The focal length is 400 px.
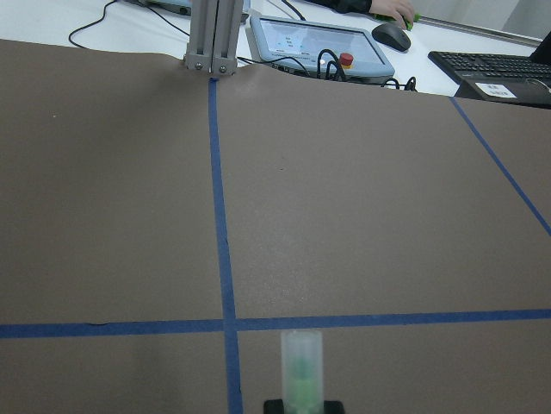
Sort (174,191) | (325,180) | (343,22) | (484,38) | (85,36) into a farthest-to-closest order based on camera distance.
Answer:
(484,38) > (343,22) > (85,36) > (325,180) > (174,191)

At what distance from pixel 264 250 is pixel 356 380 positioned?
133 millimetres

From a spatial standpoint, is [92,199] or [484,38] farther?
[484,38]

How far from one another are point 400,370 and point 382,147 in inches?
11.79

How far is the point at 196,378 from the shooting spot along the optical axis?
279 mm

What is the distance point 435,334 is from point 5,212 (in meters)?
0.38

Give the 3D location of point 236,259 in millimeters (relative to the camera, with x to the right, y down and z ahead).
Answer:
(-35, 45, 354)

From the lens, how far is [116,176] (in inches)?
15.38

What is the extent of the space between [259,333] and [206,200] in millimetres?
145

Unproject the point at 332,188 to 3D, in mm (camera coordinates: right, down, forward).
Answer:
(64, -23, 448)

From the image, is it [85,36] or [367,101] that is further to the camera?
[85,36]

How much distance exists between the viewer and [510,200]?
1.666 feet

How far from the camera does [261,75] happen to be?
58.2cm

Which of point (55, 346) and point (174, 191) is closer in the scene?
point (55, 346)

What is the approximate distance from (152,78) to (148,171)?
0.583 feet

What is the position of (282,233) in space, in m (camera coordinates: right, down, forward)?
(0.007, 0.024, 0.388)

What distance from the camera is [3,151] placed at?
15.03 inches

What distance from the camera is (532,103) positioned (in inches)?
32.24

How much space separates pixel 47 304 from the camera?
291 millimetres

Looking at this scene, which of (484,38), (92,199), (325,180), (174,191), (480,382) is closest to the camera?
(480,382)

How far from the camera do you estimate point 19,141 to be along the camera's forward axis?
39.5cm

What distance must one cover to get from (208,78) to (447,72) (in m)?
0.70

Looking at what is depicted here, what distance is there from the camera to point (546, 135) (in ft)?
2.15
